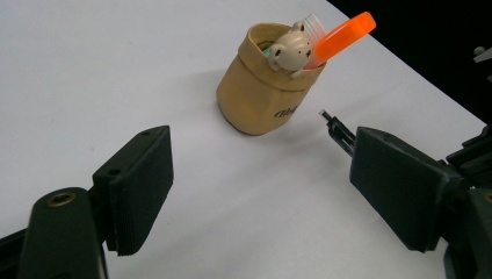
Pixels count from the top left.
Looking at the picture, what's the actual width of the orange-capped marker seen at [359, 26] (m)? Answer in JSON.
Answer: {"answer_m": 0.015}
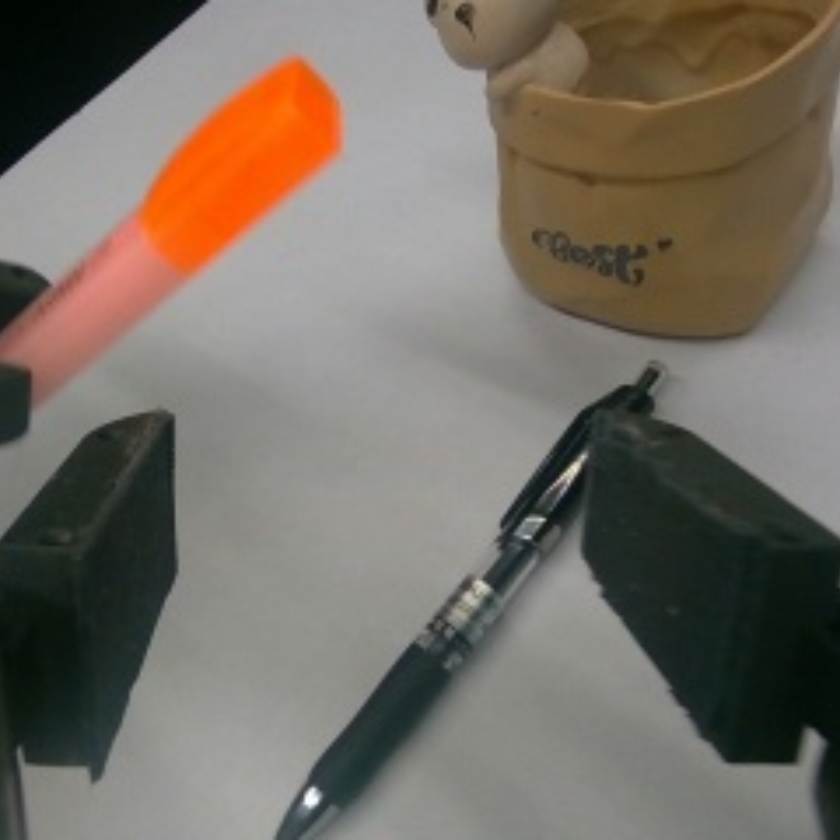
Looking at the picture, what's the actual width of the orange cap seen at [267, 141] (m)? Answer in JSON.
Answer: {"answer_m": 0.020}
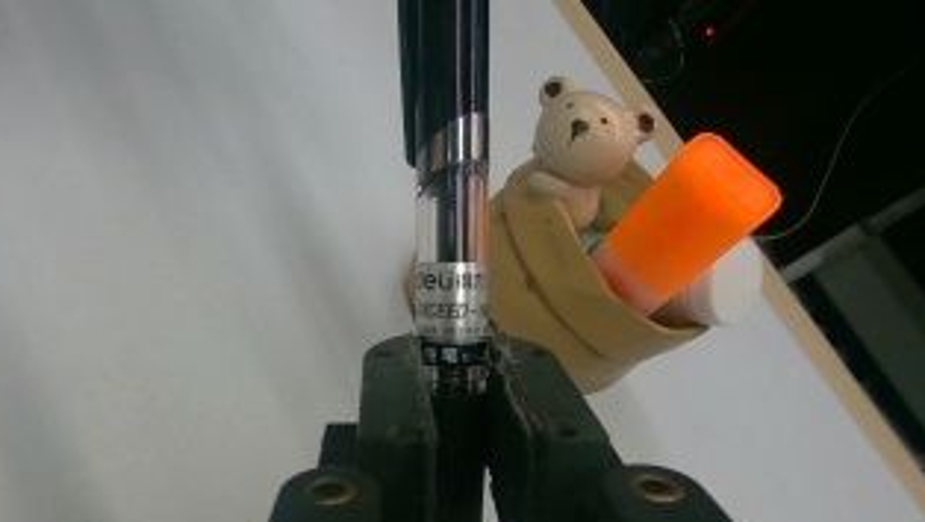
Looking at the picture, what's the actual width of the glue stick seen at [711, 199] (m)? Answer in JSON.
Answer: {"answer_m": 0.024}
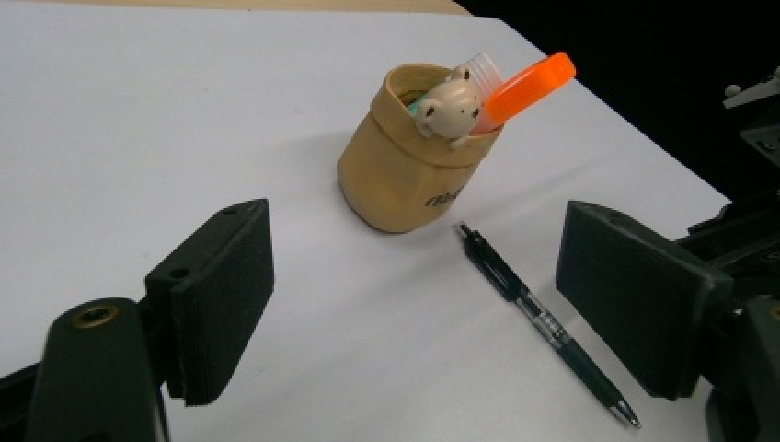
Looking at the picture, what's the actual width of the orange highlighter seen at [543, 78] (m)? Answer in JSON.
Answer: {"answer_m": 0.015}
